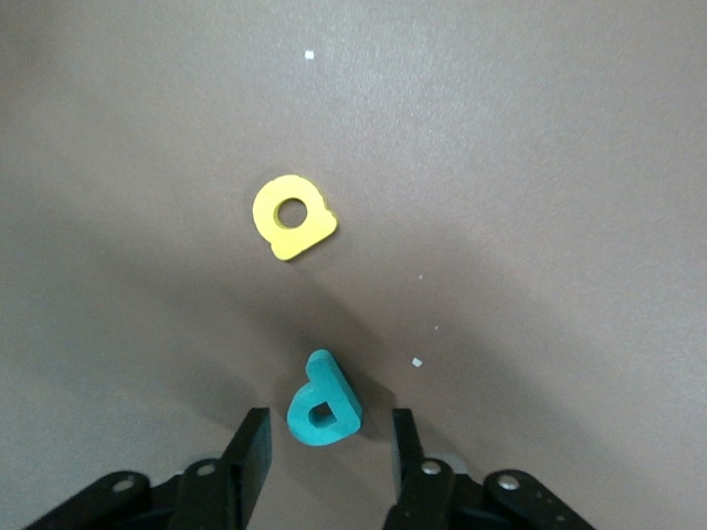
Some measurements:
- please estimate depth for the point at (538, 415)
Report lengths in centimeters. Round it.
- ~16 centimeters.
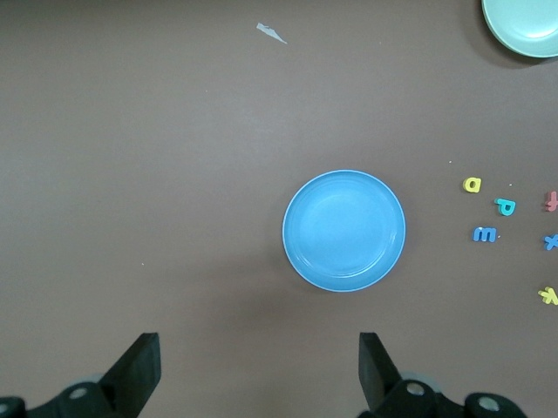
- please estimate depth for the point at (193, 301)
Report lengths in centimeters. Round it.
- ~57 centimeters.
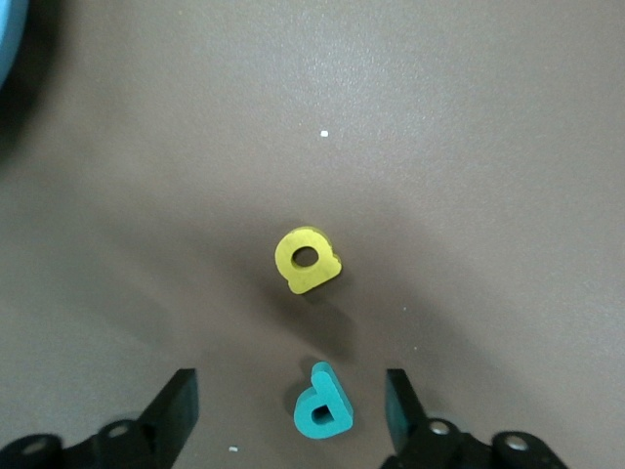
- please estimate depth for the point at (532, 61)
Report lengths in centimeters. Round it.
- ~14 centimeters.
